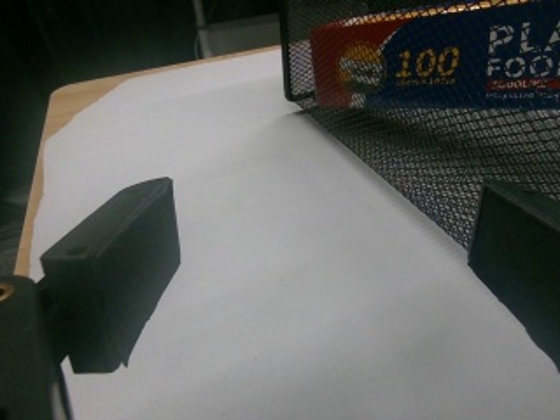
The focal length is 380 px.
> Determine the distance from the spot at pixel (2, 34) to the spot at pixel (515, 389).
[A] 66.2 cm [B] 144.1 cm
[B] 144.1 cm
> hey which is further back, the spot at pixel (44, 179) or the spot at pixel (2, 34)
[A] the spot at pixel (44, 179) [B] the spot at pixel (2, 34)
[B] the spot at pixel (2, 34)
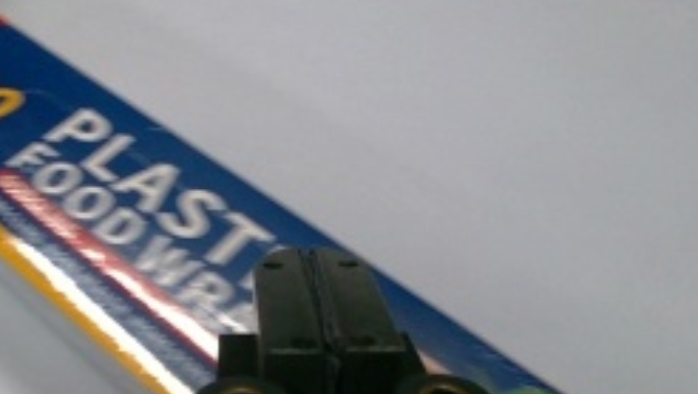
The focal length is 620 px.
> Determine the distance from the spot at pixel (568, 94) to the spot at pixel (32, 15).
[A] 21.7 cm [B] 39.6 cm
[A] 21.7 cm
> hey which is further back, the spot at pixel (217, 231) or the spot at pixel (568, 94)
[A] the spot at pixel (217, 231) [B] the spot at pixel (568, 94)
[B] the spot at pixel (568, 94)
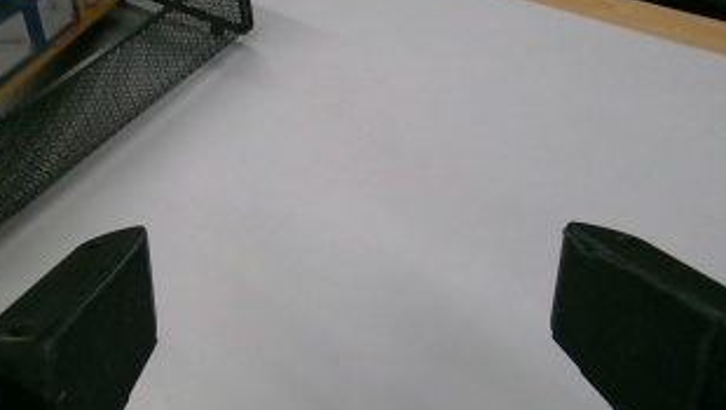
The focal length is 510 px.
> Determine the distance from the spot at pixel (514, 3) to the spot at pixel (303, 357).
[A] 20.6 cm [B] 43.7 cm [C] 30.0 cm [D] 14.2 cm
[C] 30.0 cm
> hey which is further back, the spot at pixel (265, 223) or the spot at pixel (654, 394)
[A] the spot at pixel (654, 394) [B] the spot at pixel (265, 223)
[B] the spot at pixel (265, 223)
